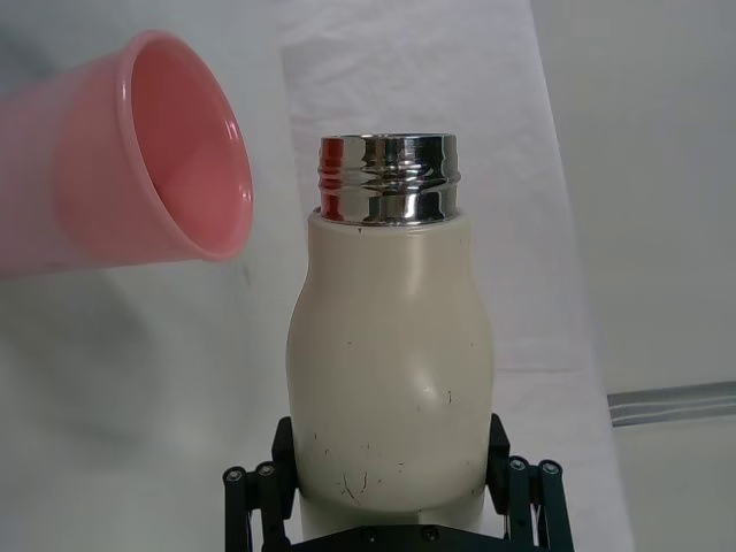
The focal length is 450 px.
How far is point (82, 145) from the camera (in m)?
0.11
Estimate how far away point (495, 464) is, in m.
0.15
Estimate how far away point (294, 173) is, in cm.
51.1
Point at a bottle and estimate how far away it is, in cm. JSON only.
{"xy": [389, 351], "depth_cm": 12.0}
